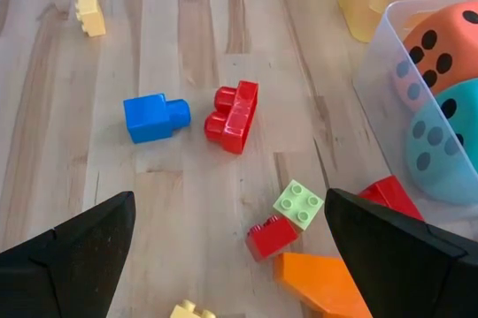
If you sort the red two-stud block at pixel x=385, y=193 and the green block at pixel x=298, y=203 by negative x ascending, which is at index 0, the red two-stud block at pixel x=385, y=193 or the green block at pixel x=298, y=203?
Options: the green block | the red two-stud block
the red two-stud block

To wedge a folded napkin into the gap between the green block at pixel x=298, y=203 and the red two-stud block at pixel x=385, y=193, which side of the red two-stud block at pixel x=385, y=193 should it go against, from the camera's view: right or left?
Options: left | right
left

